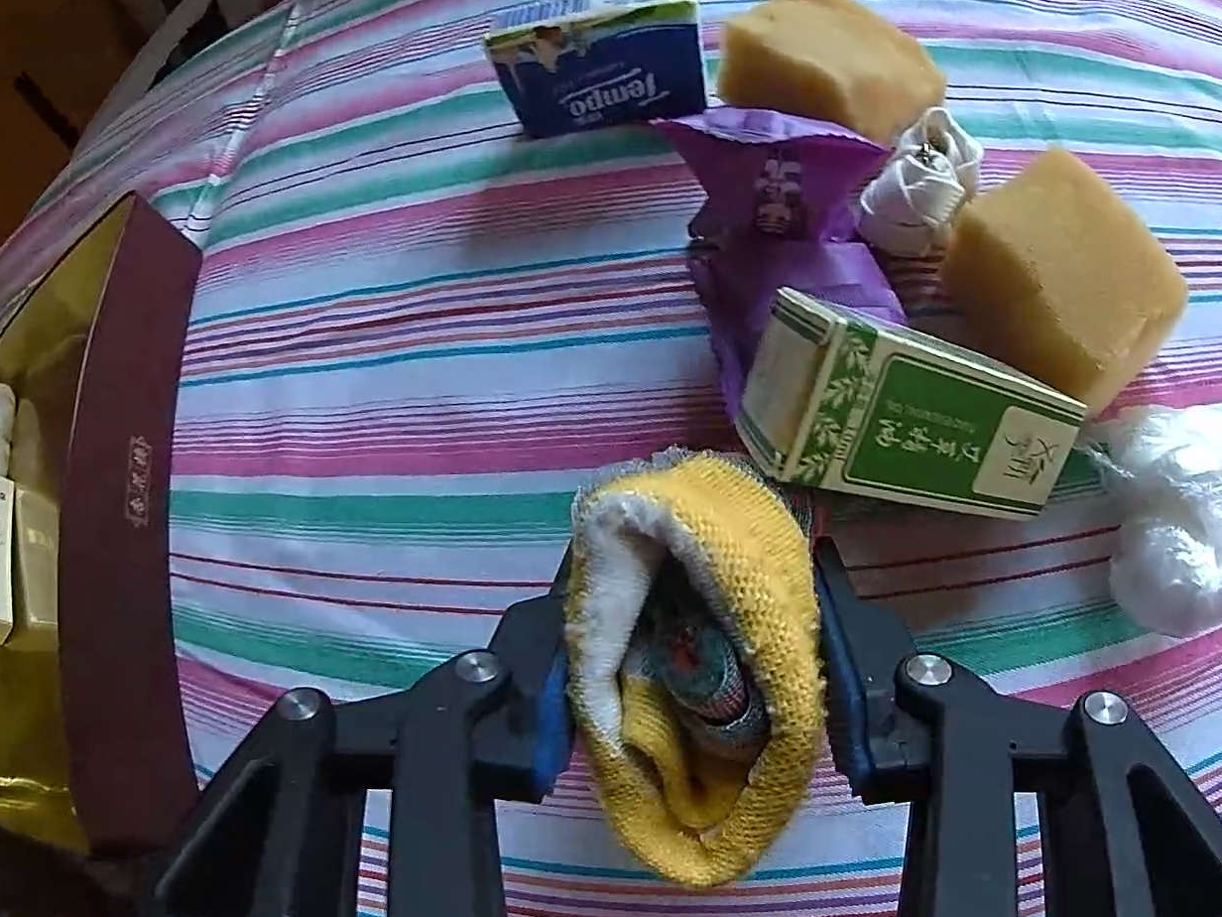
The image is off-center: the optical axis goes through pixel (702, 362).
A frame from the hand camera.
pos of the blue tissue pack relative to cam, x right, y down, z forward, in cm (-3.0, -11.8, 18.7)
